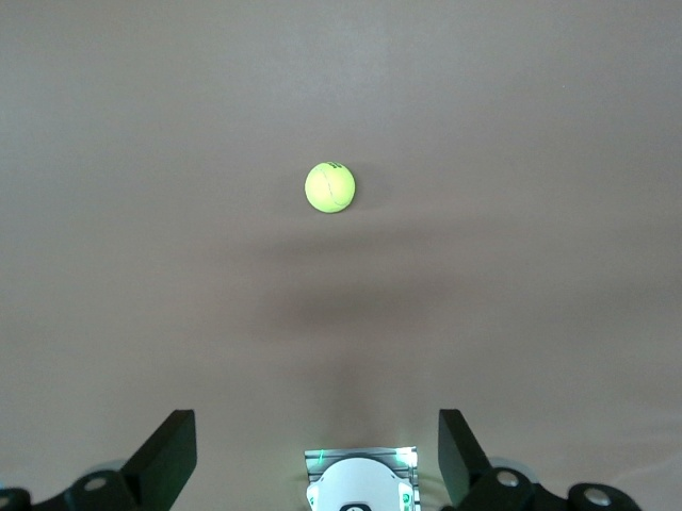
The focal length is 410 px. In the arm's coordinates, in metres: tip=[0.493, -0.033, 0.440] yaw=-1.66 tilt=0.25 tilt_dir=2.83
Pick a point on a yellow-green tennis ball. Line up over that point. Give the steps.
Yellow-green tennis ball: at (330, 183)
Going straight down, the gripper lands at: (353, 201)
Gap right in the picture ≈ -0.027 m
Gap up in the picture ≈ 0.034 m
Picture right, in the arm's axes = (cos(yaw), sin(yaw)) = (cos(-1.66), sin(-1.66)) = (-0.089, -0.996)
Picture up, in the arm's axes = (-sin(yaw), cos(yaw)) = (0.996, -0.089)
Move = gap right * picture right + gap up * picture up = -0.027 * (-0.089, -0.996) + 0.034 * (0.996, -0.089) = (0.036, 0.024) m
Target = tip + move = (0.493, -0.033) + (0.036, 0.024) = (0.529, -0.009) m
Distance to move = sqrt(0.036^2 + 0.024^2) = 0.043 m
Lined up before the move (within 0.02 m)? 0.043 >= 0.02, so no
